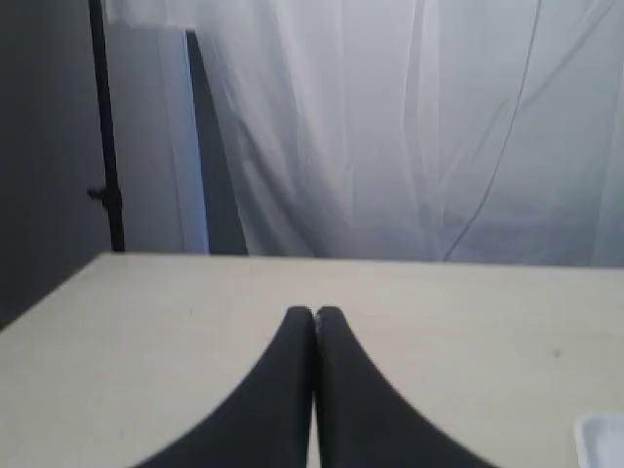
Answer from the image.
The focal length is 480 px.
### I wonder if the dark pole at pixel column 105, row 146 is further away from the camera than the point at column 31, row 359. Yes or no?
yes

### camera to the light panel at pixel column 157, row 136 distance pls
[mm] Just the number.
917

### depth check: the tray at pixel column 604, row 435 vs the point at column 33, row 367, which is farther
point at column 33, row 367

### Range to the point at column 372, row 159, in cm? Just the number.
79.2

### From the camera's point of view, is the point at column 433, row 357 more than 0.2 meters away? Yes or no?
yes

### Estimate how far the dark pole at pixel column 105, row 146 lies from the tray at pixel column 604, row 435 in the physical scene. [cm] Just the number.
77.0

